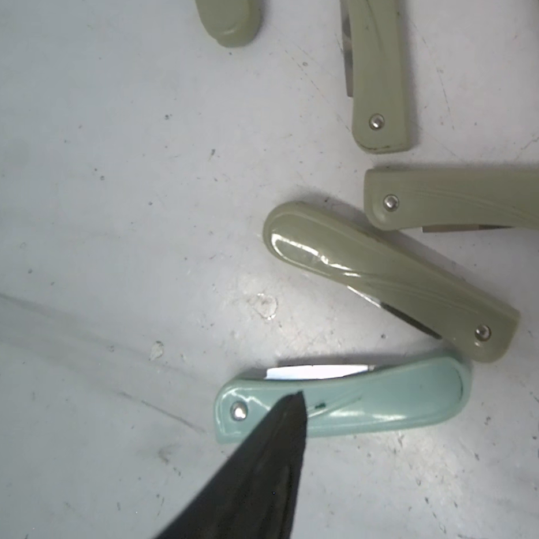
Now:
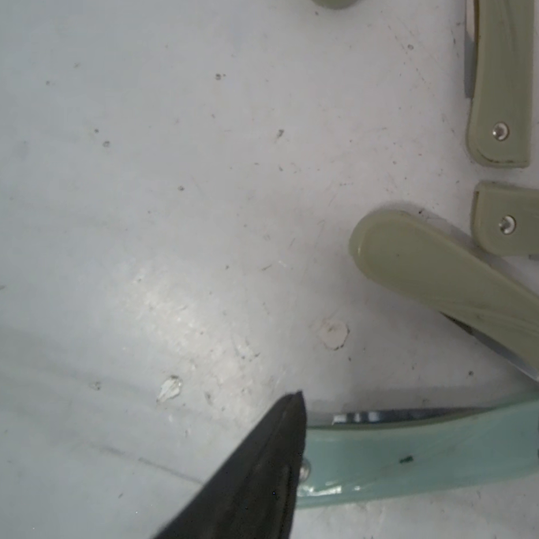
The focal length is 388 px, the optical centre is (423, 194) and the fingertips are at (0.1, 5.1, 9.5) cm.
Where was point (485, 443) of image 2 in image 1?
[391, 394]
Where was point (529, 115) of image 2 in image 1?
[413, 101]
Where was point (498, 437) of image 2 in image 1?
[403, 389]
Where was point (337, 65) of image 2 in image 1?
[249, 90]
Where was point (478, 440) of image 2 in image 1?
[384, 391]
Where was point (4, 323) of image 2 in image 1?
[56, 307]
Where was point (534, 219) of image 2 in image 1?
[418, 196]
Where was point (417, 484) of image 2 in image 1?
[331, 427]
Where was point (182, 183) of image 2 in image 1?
[150, 199]
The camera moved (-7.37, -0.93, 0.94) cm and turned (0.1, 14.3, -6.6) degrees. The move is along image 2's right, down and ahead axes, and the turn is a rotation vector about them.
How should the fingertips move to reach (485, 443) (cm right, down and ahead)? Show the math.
In image 1: (391, 394)
Lens distortion: small
With the camera's turn undone = (391, 394) rotated by (-0.1, -14.3, 6.6) degrees = (264, 396)
Disparity in x = 264 - 485 = -221 px
Pixels from centre = 264 - 423 = -159 px
Depth = (focal length × move right - pixels from centre × move ahead) / disparity = (388 × (-7.37) - (-159) × 0.94) / (-221) = (-2859.56 - (-149.46)) / (-221) = -2710.1 / (-221) = 12.3 cm
Right of the camera ≈ 2.0 cm
Down from the camera ≈ 7.4 cm
From the fingertips = (right, down, depth) - fingertips = (2.0, 7.4, 12.3) - (0.1, 5.1, 9.5) = (1.9, 2.3, 2.8) cm
Between the fingers? no
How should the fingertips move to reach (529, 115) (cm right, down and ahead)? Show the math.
In image 1: (413, 101)
Lens distortion: small
With the camera's turn undone = (413, 101) rotated by (-0.1, -14.3, 6.6) degrees = (325, 92)
Disparity in x = 325 - 529 = -204 px
Pixels from centre = 325 - 423 = -98 px
Depth = (focal length × move right - pixels from centre × move ahead) / disparity = (388 × (-7.37) - (-98) × 0.94) / (-204) = (-2859.56 - (-92.12)) / (-204) = -2767.44 / (-204) = 13.6 cm
Right of the camera ≈ 3.7 cm
Down from the camera ≈ -2.6 cm
From the fingertips = (right, down, depth) - fingertips = (3.7, -2.6, 13.6) - (0.1, 5.1, 9.5) = (3.6, -7.7, 4.1) cm
Between the fingers? no
